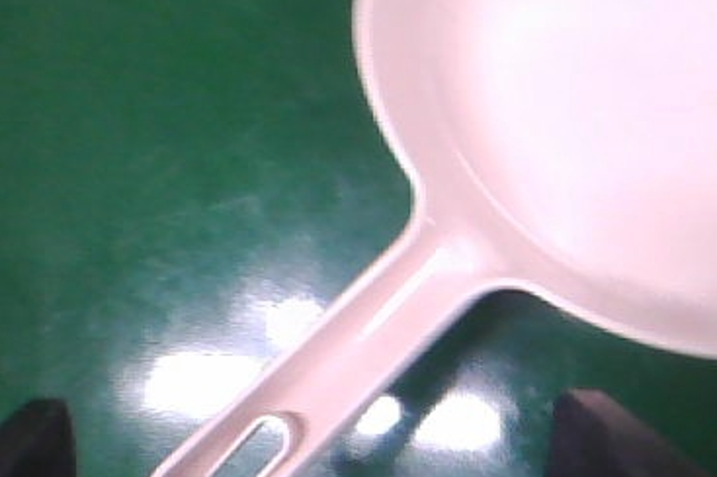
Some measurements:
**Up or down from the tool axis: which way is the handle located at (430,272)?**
down

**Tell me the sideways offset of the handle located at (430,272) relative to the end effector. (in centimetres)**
3.6 centimetres right

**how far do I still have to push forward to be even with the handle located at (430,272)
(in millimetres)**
158 millimetres

